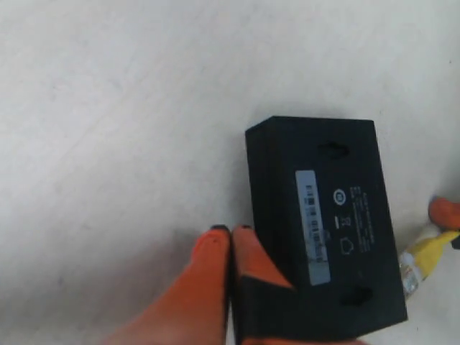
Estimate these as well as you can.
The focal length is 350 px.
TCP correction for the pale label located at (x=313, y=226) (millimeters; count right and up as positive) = [+27, +8]
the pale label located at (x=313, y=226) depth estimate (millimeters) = 119
